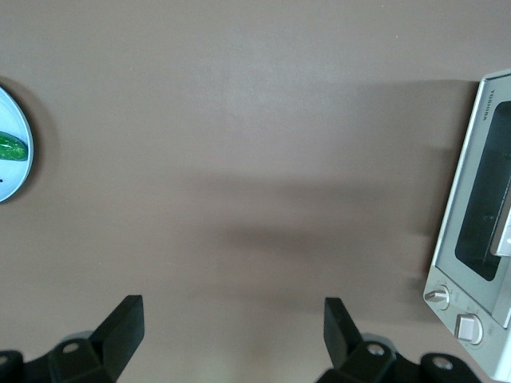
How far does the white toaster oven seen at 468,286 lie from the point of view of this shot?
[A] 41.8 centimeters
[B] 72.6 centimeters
A
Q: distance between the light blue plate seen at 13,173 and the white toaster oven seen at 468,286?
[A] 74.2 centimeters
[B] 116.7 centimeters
A
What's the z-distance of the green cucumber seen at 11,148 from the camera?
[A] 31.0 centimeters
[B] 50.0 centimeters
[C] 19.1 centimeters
B
